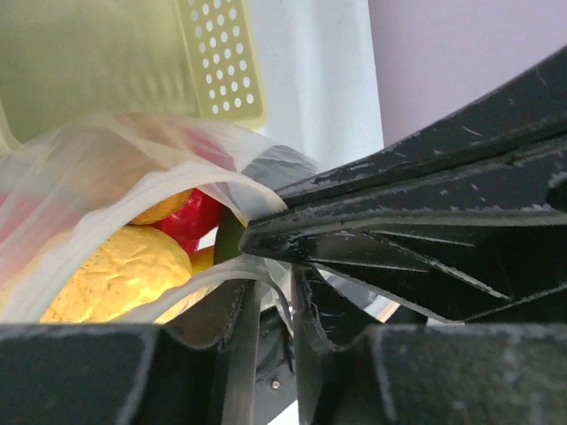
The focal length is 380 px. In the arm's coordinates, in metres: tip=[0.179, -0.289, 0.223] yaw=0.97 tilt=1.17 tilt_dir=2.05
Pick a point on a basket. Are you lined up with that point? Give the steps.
Basket: at (62, 59)
Where the gripper would land if it went straight down: (276, 261)
Offset right in the picture ≈ -0.011 m
Offset up in the picture ≈ 0.149 m
Picture right, in the arm's axes = (cos(yaw), sin(yaw)) = (cos(0.97), sin(0.97)) = (0.565, 0.825)
Picture up, in the arm's axes = (-sin(yaw), cos(yaw)) = (-0.825, 0.565)
Move = offset right × picture right + offset up × picture up = -0.011 × (0.565, 0.825) + 0.149 × (-0.825, 0.565) = (-0.129, 0.075) m
Goal = tip + move = (0.179, -0.289) + (-0.129, 0.075) = (0.050, -0.214) m
Distance to move = √((-0.129)² + 0.075²) = 0.149 m
Lined up (within 0.02 m)? 0.149 ≥ 0.02, so no
